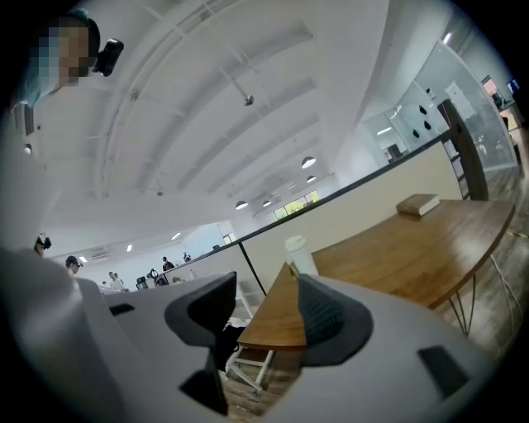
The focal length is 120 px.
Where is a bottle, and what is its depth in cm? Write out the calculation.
Pixel: (300, 256)
Endpoints: (287, 262), (310, 253)
Size in the image = √((310 − 287)² + (262 − 253)²) = 25 px
Real size ≈ 9.3 cm
Depth = focal length × real size / size in the image = 120 × 9.3 / 25 = 44.6 cm
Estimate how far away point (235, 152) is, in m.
3.744
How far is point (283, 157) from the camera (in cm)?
494.7
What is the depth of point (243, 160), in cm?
430.5
